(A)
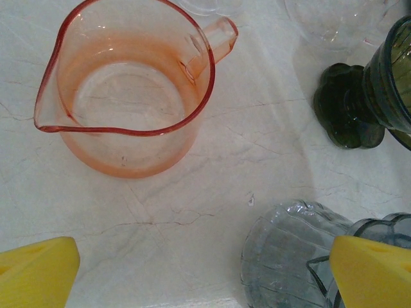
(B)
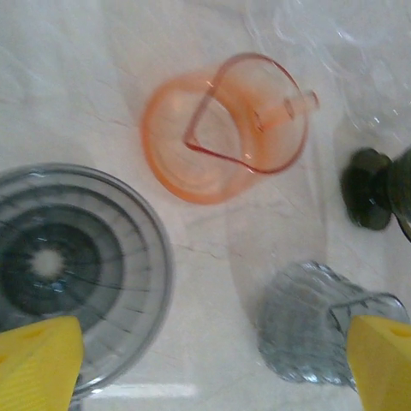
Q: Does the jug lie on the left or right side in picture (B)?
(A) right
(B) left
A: A
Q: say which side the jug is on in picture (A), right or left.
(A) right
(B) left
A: B
